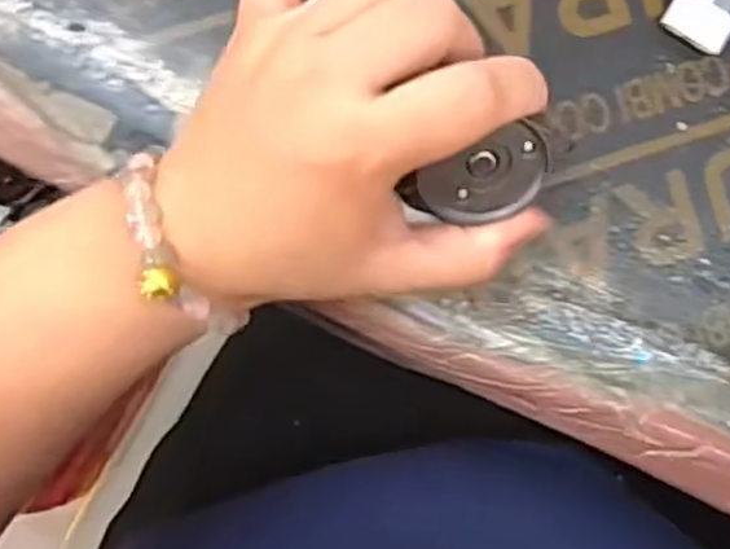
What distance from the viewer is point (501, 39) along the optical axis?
0.342 meters

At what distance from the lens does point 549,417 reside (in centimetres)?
34.2

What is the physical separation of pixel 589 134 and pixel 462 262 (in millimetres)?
96

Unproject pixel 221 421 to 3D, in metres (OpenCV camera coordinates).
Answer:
(-0.076, 0.082, 0.517)

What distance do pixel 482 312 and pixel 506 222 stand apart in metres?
0.066

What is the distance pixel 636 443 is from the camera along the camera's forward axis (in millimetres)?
331

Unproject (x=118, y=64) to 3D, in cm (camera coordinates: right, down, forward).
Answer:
(-9.1, -8.1, 35.1)

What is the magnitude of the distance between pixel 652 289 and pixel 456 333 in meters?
0.082

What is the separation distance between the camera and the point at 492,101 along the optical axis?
246mm

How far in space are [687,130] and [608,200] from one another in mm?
44

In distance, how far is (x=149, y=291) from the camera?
0.287m

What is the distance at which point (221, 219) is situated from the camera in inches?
11.18

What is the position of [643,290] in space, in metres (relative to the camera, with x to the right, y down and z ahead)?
(0.113, 0.007, 0.336)

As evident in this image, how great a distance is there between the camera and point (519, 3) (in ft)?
1.118

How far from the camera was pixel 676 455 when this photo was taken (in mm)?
330

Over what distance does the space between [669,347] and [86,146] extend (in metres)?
0.238

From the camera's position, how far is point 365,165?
25.4cm
